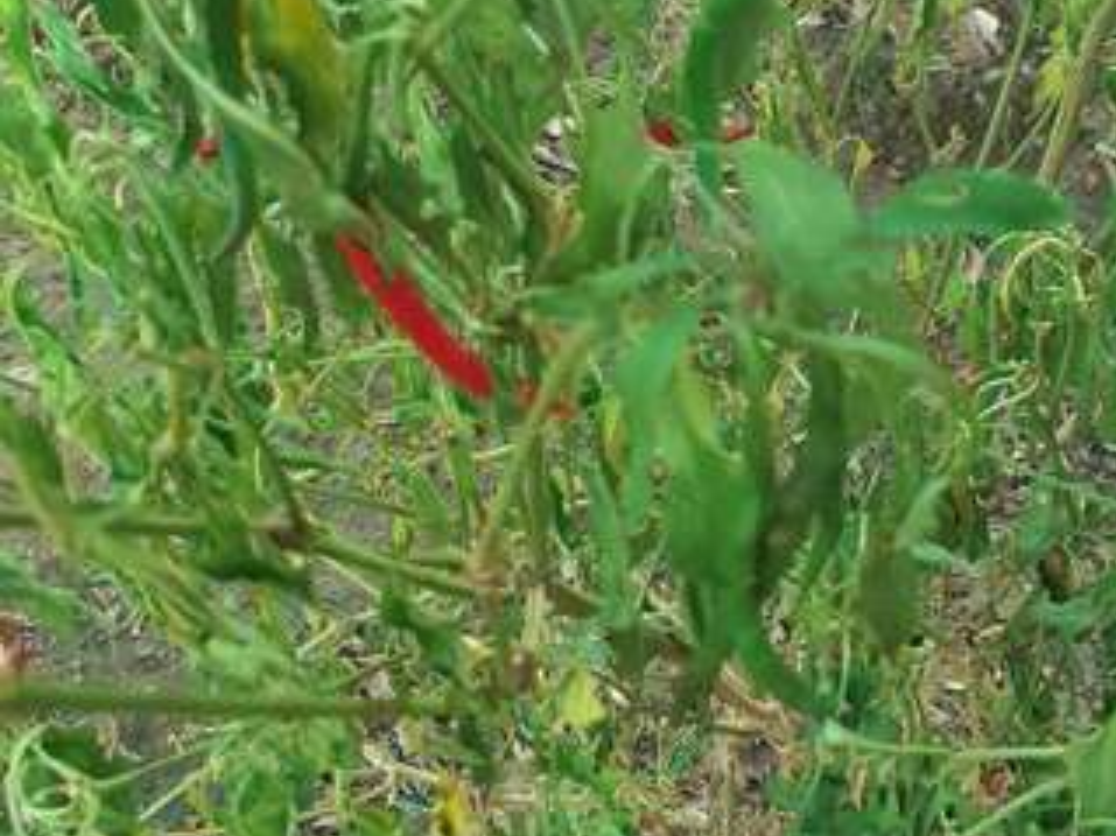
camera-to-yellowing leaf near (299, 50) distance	76.2 cm
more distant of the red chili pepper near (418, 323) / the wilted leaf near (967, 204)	The red chili pepper
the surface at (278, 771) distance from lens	99.7 cm
